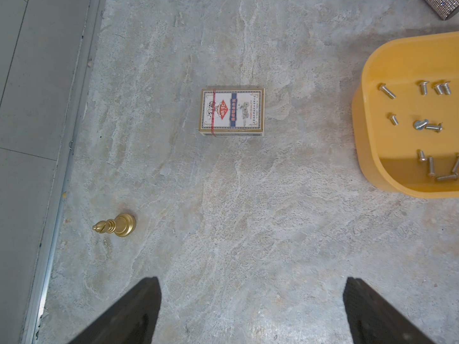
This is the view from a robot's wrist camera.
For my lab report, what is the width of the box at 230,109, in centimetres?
That'd be about 5.9 centimetres.
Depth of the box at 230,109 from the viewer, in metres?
Approximately 0.283 metres.
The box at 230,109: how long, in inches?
Probably 3.3 inches.
